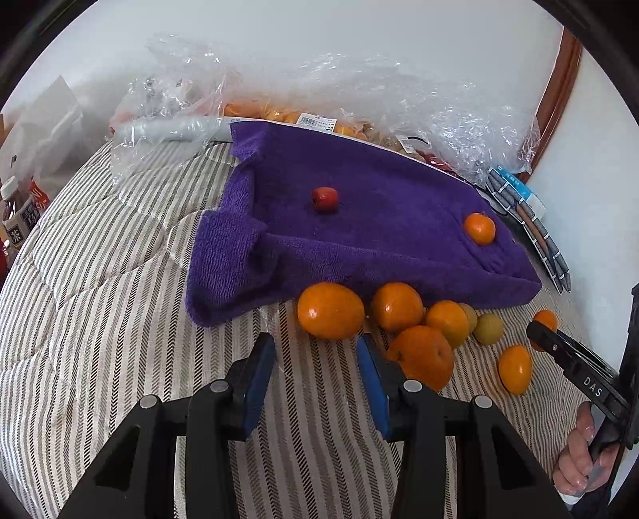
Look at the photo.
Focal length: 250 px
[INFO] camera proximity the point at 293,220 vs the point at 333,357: The point at 333,357
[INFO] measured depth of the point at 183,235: 15.8 centimeters
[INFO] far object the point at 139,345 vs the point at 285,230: The point at 285,230
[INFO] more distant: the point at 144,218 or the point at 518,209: The point at 518,209
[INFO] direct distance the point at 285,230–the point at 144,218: 11.8 centimeters
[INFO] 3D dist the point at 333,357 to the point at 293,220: 11.0 centimeters
